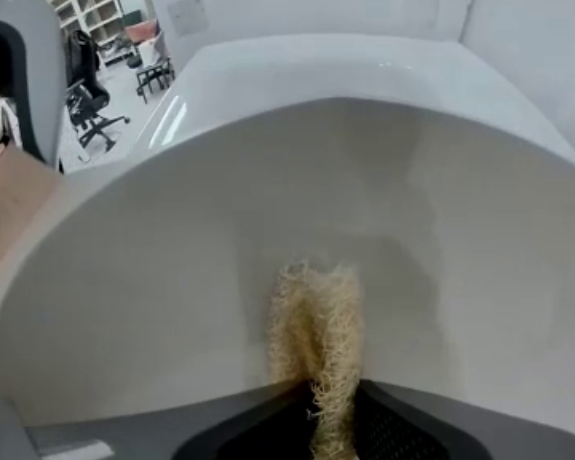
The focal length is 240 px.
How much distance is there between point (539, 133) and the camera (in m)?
0.15

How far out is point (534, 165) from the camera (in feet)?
0.44

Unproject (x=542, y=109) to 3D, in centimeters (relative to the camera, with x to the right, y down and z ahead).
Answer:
(27.2, -15.4, 16.9)

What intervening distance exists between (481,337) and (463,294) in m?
0.03

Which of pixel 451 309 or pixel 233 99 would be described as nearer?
pixel 451 309

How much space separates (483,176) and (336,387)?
178mm

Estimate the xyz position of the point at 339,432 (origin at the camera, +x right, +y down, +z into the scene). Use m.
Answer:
(0.018, 0.084, 0.078)

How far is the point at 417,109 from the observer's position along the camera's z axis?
0.672 feet

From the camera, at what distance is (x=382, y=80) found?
245 millimetres

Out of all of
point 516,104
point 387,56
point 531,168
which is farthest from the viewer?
point 387,56

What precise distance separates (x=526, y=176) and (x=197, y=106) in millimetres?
309

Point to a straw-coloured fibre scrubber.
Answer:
(317, 334)

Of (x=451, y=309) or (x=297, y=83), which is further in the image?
(x=297, y=83)

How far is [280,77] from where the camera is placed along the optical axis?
0.861 ft

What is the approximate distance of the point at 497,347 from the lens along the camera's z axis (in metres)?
0.08

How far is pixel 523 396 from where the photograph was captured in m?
0.07

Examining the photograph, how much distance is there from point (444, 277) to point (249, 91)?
257mm

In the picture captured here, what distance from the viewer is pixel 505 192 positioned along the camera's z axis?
130mm
